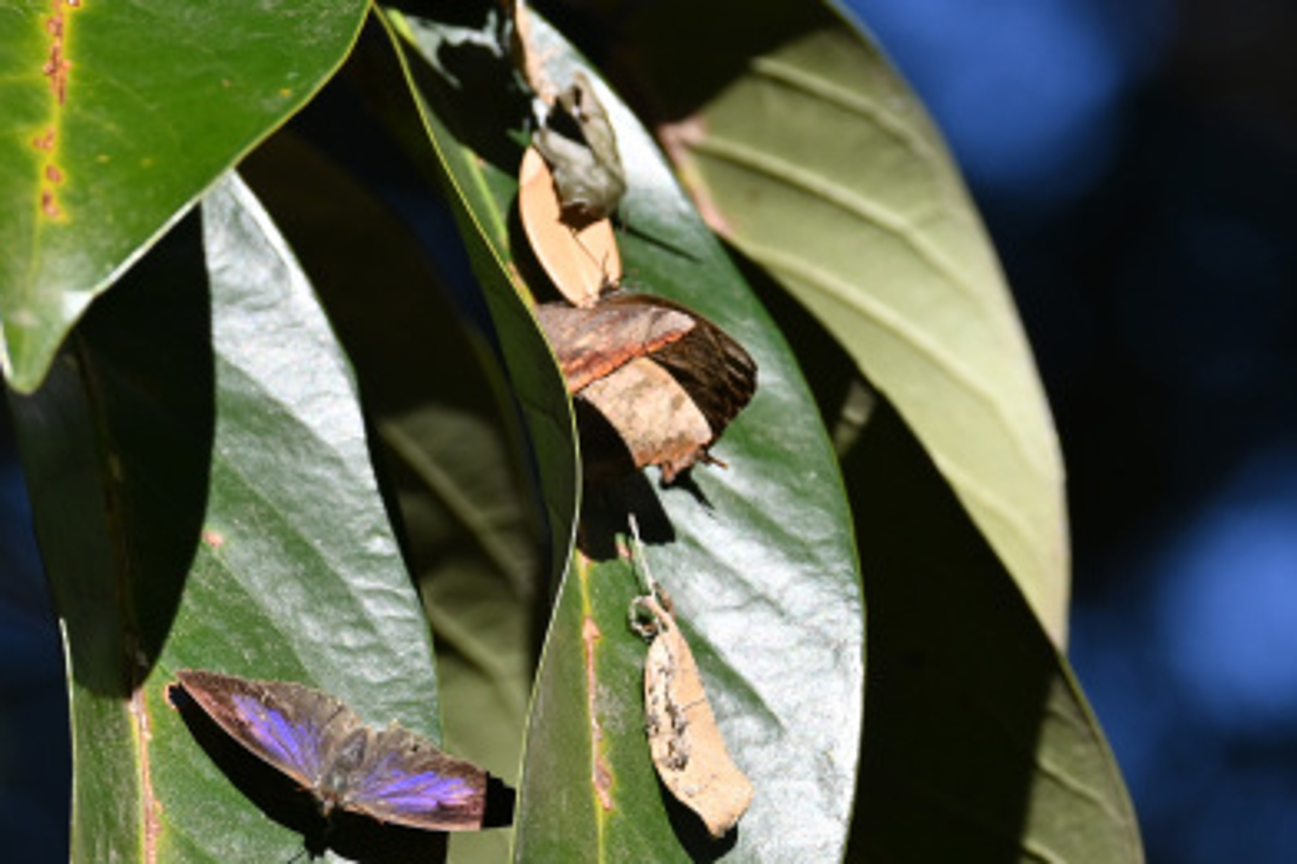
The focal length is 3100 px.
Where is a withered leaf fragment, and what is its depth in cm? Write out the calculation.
Position in the image: (686, 723)
Edge pixels: (643, 597), (722, 835)
Apparent span = √((722 − 643)² + (835 − 597)²) = 251 px
Actual span ≈ 3.2 cm
Distance from the camera = focal length × actual span ÷ apparent span = 3100 × 3.2 ÷ 251 = 39.5 cm
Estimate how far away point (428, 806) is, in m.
0.395
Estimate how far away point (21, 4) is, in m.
0.363
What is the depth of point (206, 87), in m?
0.355
